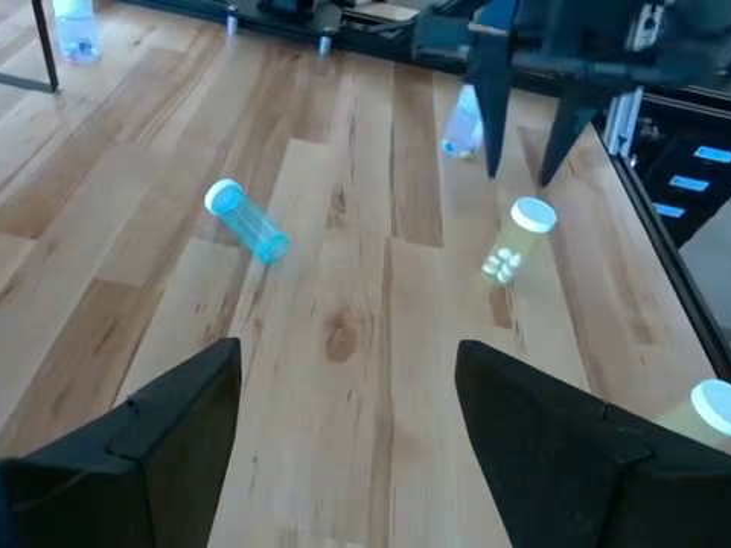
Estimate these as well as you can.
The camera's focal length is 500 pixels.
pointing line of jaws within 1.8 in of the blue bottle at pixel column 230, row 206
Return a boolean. false
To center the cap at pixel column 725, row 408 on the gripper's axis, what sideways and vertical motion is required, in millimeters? 182 mm to the right, 80 mm down
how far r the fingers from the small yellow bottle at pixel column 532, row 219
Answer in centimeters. about 23.9 cm
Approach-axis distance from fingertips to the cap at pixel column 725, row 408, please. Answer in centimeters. about 9.8 cm
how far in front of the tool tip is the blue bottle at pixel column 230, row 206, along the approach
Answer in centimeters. about 23.5 cm
